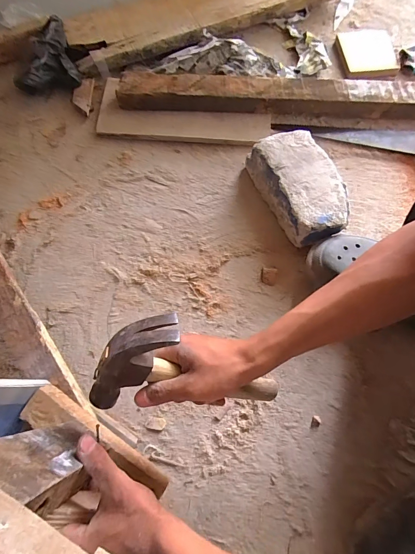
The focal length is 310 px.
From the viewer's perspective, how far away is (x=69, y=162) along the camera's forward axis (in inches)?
24.58

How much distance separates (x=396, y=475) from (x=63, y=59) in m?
0.945

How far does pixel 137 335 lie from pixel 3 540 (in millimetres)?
163

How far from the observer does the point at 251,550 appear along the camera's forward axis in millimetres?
416

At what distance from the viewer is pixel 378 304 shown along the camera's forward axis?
31.4 centimetres

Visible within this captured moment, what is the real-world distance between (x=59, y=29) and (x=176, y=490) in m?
0.900

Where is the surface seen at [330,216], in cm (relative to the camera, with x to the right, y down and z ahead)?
(19.6, -9.7, 50.0)

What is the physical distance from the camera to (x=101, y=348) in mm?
508

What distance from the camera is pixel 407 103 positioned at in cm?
62.1

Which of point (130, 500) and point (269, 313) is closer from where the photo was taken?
point (130, 500)

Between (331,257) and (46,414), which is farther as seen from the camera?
(331,257)

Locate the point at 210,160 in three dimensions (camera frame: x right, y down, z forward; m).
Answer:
(0.006, -0.235, 0.631)

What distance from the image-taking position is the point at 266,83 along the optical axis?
621 mm

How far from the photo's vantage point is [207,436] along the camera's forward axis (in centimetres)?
46.0

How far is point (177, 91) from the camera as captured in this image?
613mm

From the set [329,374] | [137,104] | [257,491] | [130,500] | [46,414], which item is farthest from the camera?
[137,104]

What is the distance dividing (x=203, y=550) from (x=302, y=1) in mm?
1019

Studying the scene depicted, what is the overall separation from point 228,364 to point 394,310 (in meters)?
0.175

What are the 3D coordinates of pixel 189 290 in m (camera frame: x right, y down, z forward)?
(-0.031, 0.023, 0.537)

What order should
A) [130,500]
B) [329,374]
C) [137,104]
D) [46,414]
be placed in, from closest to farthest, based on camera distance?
[130,500] < [46,414] < [329,374] < [137,104]

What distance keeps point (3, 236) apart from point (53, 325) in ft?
0.651

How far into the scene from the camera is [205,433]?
0.461 m

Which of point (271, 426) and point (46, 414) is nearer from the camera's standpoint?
point (46, 414)
